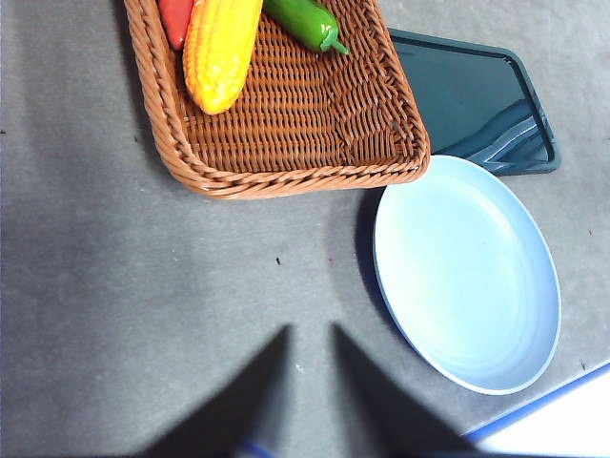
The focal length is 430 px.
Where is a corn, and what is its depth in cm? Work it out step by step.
Pixel: (223, 26)
Opposite edges: (185, 46), (248, 59)
Size in the image = sqrt((248 - 185)**2 + (59 - 46)**2) = 64 px
Real size ~ 4.1 cm
Depth = focal length * real size / size in the image = 430 * 4.1 / 64 = 27.5 cm
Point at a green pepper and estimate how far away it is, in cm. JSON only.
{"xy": [306, 19], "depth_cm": 34.6}
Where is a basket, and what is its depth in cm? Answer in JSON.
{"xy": [316, 121], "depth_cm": 35.9}
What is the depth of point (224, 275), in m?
0.289
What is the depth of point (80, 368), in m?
0.235
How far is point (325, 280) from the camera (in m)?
0.322
